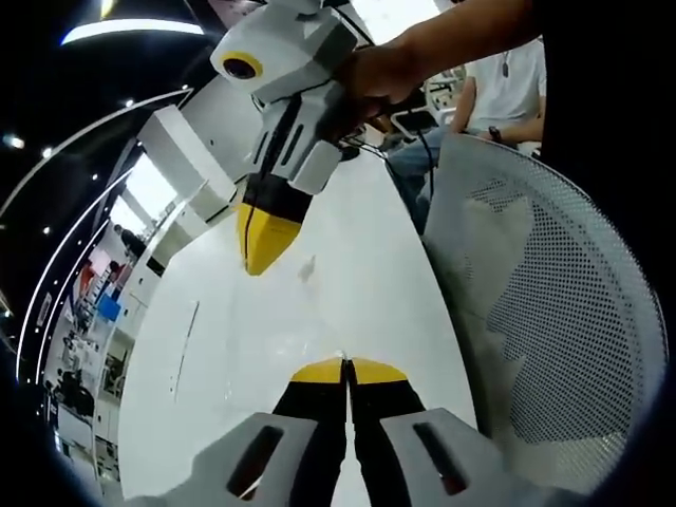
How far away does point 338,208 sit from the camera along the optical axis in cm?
49.6

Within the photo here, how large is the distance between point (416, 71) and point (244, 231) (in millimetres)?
177

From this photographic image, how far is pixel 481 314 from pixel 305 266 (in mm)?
306

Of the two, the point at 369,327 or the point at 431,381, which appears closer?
the point at 431,381

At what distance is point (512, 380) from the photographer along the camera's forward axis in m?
0.144

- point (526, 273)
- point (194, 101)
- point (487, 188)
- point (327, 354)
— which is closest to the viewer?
point (526, 273)

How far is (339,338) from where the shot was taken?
0.940 feet

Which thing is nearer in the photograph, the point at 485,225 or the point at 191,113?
the point at 485,225

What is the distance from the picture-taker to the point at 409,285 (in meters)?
0.292

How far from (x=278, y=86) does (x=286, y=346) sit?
1.061 feet

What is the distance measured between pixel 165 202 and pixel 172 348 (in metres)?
4.768

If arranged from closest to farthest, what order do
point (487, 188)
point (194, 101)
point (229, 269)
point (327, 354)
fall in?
point (487, 188) → point (327, 354) → point (229, 269) → point (194, 101)

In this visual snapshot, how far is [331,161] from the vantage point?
12.0 centimetres

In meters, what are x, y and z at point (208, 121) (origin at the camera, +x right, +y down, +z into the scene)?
(-2.793, -2.719, 3.419)

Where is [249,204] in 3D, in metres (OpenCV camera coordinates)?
(-0.063, -0.033, 0.139)

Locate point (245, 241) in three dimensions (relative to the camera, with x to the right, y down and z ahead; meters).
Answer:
(-0.066, -0.008, 0.142)

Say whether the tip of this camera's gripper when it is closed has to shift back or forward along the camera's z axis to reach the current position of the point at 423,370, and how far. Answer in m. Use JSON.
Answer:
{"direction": "forward", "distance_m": 0.088}

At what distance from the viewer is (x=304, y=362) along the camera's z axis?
28.1 centimetres

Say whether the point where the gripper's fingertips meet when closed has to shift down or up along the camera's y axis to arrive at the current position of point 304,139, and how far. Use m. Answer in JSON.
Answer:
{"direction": "up", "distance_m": 0.112}

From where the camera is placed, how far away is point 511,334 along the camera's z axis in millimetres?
160

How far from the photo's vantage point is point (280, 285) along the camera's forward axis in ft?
1.347

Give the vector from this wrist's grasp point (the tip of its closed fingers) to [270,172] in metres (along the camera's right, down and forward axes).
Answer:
(-0.042, -0.100, 0.003)

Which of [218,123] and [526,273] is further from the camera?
[218,123]

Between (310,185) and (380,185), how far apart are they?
39.5 cm

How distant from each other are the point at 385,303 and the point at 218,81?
16.498 ft

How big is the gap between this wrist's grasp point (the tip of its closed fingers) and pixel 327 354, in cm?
17.5

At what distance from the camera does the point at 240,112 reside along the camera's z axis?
3.419 m
